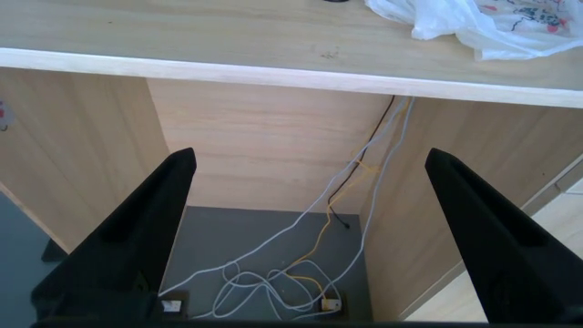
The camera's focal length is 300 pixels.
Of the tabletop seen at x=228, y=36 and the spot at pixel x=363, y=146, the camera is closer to the tabletop seen at x=228, y=36.
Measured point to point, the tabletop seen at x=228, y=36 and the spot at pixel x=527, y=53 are 292 millimetres apart.
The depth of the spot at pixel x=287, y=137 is 987 millimetres.
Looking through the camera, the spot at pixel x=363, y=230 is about 1214 millimetres away.
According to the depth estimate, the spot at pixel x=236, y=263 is 1130 millimetres from the camera.
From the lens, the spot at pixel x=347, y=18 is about 365 millimetres away.
